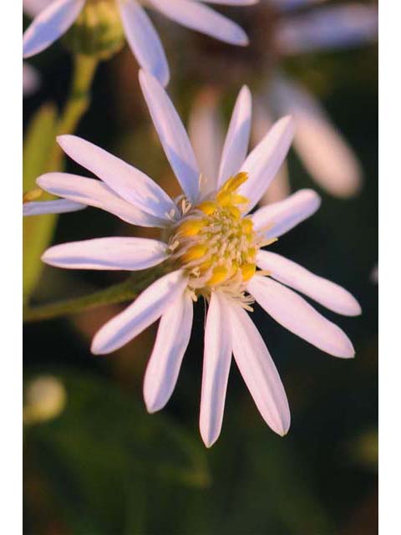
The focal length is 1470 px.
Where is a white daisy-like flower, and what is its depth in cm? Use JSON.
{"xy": [205, 259], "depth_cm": 9.6}
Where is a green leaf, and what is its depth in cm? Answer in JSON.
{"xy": [31, 172], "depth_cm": 10.5}
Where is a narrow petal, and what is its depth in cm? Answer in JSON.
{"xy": [215, 369], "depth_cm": 9.2}
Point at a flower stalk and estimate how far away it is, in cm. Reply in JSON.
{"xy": [93, 298], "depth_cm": 9.6}
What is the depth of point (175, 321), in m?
0.092
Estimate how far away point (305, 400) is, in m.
0.139
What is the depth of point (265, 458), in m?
0.134
